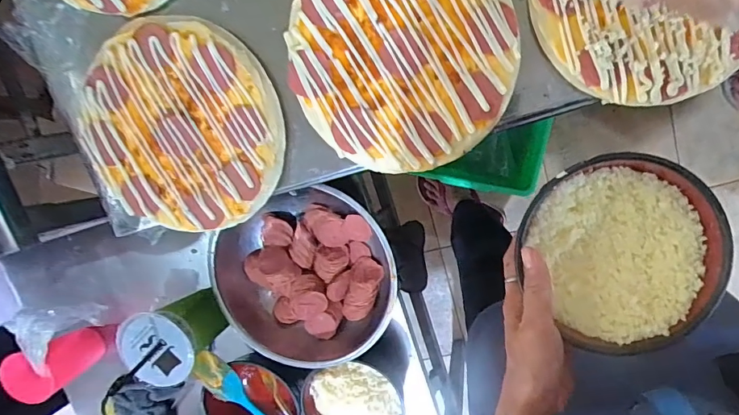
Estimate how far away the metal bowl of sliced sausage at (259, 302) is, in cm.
59.2
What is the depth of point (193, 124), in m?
0.413
